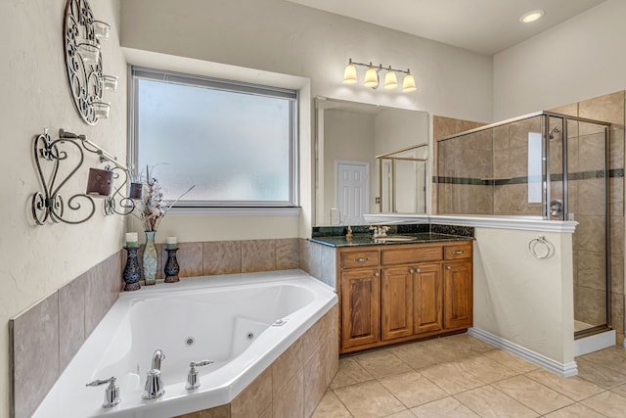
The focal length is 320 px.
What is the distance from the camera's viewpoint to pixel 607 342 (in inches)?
99.3

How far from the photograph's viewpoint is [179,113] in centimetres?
259

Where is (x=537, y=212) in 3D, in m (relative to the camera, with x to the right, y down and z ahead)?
(1.77, 0.03, 2.55)

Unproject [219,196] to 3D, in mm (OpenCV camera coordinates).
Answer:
(-779, -106, 2701)

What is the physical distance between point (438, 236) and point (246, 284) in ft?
5.81

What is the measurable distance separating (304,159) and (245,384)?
6.57 ft

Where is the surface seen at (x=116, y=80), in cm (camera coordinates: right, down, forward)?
(-98, -64, 162)

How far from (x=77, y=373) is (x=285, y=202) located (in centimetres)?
197

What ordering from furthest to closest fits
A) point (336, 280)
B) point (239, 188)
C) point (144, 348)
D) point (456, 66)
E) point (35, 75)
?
point (456, 66) > point (239, 188) > point (336, 280) > point (144, 348) > point (35, 75)

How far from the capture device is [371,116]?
3006 millimetres

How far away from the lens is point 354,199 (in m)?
2.94

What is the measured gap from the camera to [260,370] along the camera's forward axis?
120cm

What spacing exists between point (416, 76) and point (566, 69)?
1313 mm

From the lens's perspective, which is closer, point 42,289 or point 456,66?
point 42,289

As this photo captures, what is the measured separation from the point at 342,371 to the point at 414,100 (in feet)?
8.27

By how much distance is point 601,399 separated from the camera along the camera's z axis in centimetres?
183

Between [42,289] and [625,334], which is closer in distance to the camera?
[42,289]

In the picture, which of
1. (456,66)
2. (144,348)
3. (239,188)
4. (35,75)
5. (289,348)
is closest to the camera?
(35,75)

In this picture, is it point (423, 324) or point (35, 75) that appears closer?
point (35, 75)

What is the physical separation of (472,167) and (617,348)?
1830 millimetres

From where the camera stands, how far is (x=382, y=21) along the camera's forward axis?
2.94 m

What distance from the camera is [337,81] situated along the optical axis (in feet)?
9.37

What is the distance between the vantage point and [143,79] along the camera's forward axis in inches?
97.3
